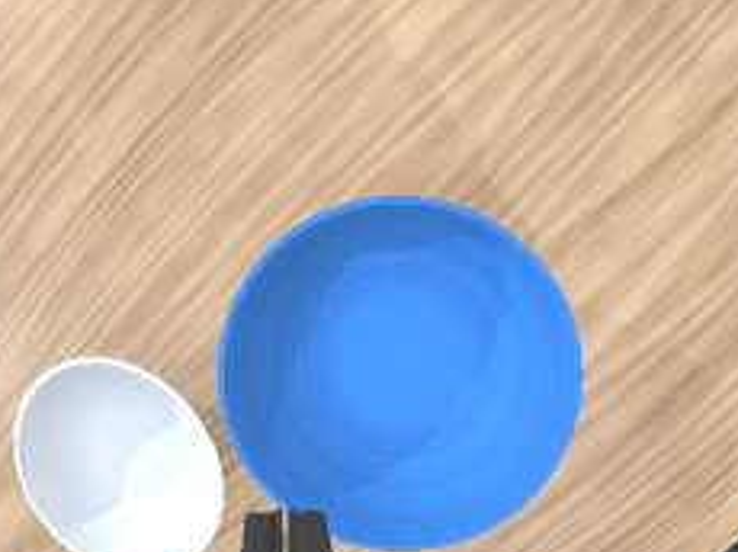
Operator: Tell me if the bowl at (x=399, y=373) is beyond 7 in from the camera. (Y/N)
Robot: Y.
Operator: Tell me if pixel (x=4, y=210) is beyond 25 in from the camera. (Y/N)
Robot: N.
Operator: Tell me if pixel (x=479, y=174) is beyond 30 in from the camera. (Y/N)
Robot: N.
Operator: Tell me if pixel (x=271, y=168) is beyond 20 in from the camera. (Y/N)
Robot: N.
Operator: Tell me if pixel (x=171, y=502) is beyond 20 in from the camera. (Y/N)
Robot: N.
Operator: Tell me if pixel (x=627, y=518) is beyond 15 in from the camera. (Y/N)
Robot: N.
